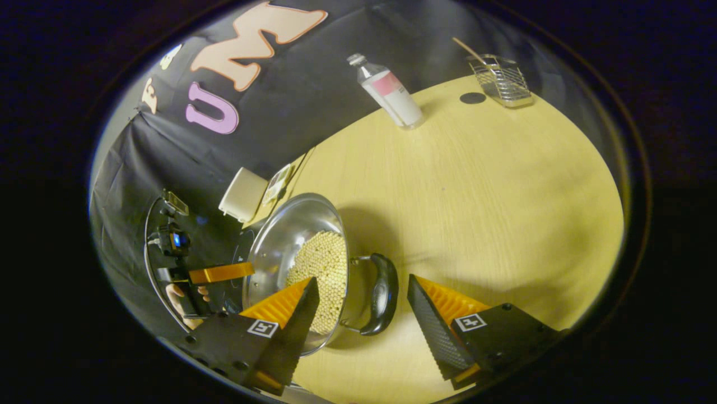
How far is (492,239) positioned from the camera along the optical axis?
0.134 m

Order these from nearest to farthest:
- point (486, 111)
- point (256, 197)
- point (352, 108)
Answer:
1. point (486, 111)
2. point (352, 108)
3. point (256, 197)

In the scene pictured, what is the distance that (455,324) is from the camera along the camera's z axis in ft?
0.209

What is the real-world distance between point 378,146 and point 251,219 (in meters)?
0.598

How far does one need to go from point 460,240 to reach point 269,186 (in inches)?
27.05

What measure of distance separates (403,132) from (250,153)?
0.628 m

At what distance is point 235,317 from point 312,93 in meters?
0.517

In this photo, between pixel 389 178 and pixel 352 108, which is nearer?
pixel 389 178

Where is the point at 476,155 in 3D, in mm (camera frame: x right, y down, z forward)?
(146, -73, 183)

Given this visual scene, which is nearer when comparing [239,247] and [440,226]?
[440,226]

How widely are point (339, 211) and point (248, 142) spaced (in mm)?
560

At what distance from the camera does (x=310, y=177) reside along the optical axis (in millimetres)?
450

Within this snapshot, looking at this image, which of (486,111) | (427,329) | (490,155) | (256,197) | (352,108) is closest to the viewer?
(427,329)

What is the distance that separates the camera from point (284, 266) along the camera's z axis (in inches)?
11.85

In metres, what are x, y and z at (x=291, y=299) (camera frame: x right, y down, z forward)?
(-0.046, 0.071, 0.100)

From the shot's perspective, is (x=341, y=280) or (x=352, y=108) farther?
(x=352, y=108)

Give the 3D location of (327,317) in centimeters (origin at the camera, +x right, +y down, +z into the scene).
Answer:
(-4.2, 16.4, 19.3)

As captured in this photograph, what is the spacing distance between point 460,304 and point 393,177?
214 mm

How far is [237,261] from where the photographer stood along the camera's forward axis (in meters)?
0.412

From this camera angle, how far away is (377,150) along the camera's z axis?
0.319m

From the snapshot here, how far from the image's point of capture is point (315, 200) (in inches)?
9.37

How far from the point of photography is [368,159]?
1.061 feet

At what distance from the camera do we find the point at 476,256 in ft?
0.453
